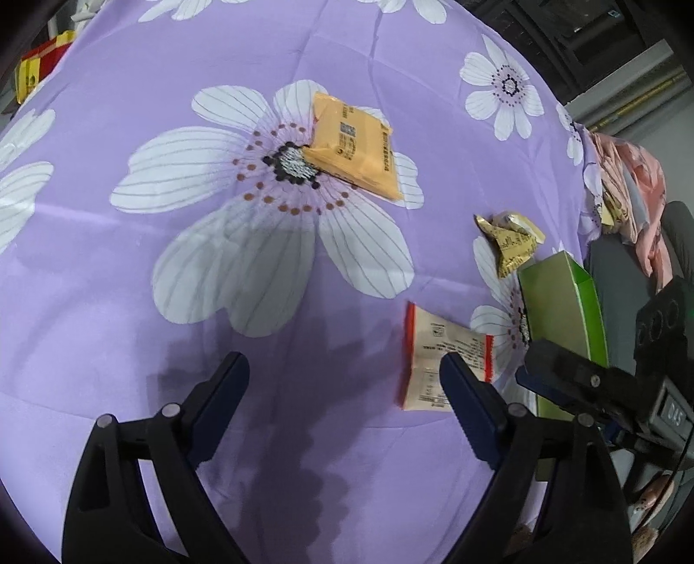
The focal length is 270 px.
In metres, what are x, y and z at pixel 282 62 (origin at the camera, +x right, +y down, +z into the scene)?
(-0.073, -0.249, 0.214)

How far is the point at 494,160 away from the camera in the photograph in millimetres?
378

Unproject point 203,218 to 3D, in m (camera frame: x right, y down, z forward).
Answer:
(-0.083, -0.038, 0.134)

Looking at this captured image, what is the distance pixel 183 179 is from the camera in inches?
5.23

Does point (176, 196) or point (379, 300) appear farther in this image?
point (379, 300)

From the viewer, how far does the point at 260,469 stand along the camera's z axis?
10.3cm

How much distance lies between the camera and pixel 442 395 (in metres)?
0.162

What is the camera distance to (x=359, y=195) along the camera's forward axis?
0.198m

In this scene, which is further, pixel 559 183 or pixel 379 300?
pixel 559 183

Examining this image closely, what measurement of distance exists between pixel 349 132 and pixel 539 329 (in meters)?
0.282

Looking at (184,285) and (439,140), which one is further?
(439,140)

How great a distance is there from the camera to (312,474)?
114 millimetres

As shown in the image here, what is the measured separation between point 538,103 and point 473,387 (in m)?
0.651

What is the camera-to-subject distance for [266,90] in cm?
18.9

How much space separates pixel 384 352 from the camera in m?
0.161

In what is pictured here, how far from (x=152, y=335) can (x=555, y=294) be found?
1.154ft

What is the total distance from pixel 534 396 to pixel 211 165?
37.1 cm

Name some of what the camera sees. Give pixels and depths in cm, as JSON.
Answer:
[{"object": "orange packet", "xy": [353, 145], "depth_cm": 17.3}]
